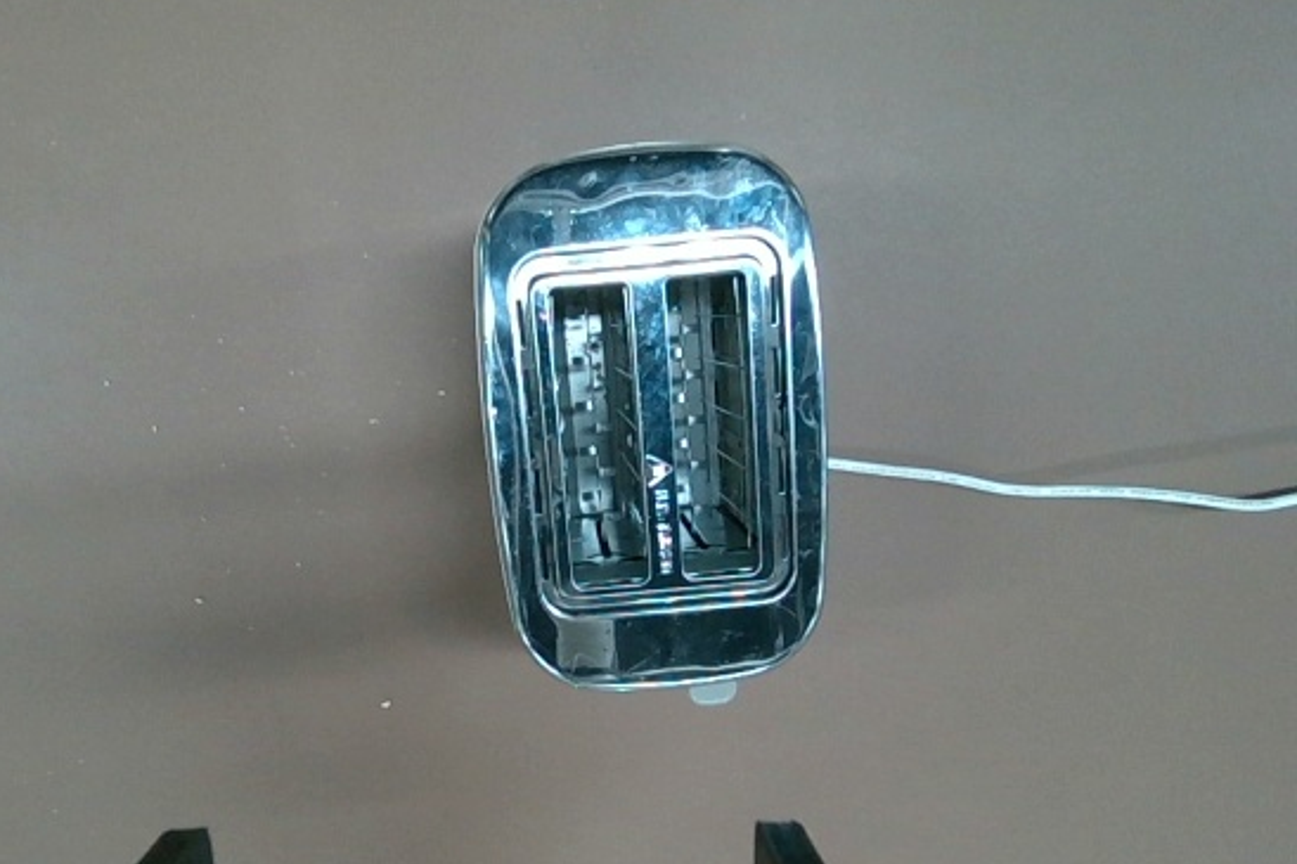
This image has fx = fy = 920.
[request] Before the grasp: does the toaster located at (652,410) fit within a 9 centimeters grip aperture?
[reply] No.
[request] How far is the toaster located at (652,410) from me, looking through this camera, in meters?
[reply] 0.415 meters.
